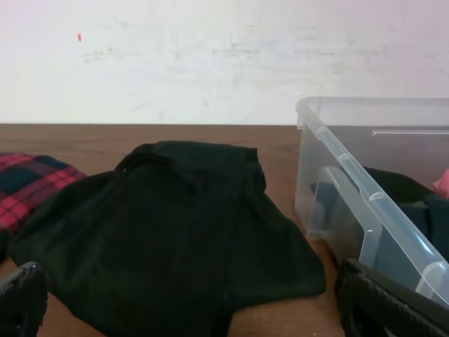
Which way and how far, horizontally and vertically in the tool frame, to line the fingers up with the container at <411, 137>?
0.269 m right and 0.051 m down
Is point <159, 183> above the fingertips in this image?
yes
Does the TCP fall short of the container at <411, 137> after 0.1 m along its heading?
yes
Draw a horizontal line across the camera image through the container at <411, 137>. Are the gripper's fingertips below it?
yes
